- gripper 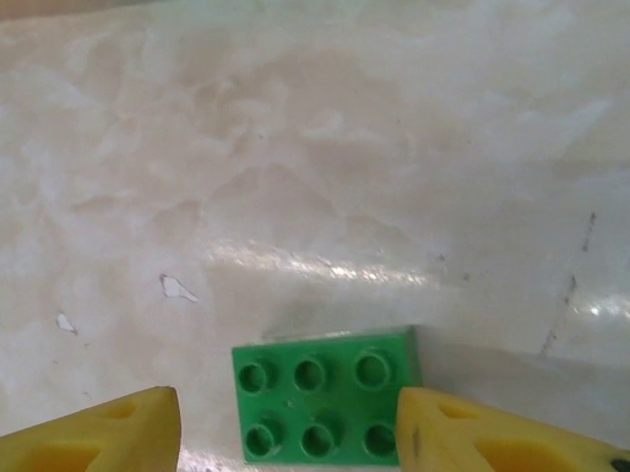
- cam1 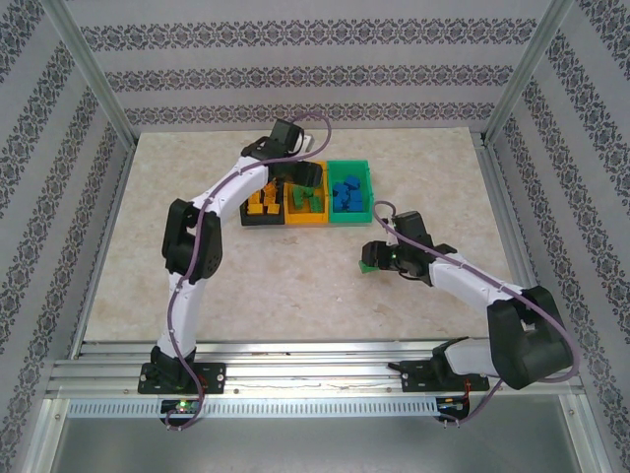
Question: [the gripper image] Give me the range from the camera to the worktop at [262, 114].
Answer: 15.6cm

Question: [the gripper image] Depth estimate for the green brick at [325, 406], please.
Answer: 12.3cm

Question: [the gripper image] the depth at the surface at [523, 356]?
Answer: 12.7cm

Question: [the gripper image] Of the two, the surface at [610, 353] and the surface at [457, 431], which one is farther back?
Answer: the surface at [610, 353]

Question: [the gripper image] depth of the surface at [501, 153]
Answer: 13.2cm

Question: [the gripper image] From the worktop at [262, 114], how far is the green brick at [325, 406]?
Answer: 9.1cm

